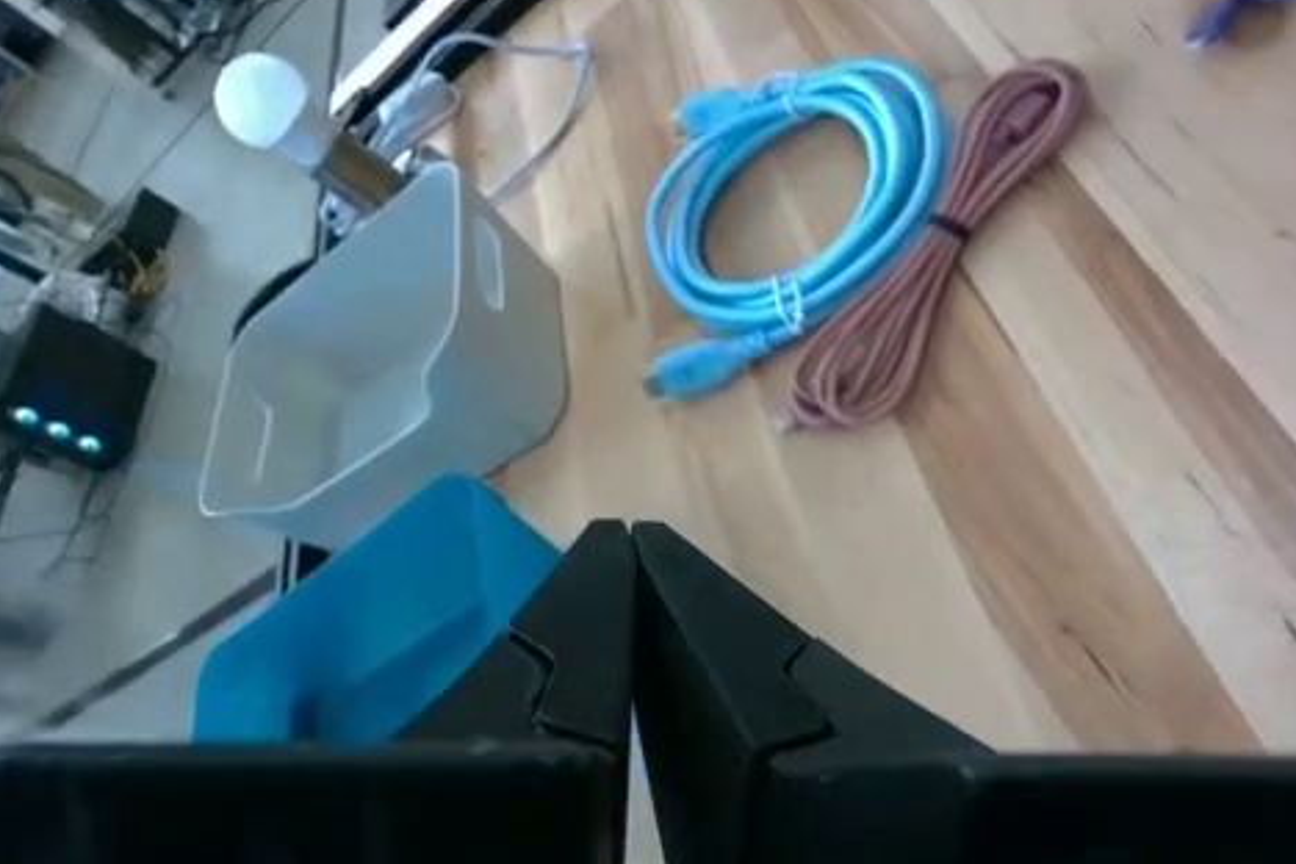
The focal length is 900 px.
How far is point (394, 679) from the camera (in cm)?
43.0
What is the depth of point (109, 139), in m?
5.20
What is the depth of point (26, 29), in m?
5.00
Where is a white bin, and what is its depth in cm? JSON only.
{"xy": [397, 366], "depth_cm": 55.0}
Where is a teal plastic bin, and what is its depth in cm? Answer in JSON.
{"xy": [366, 643], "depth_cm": 42.7}
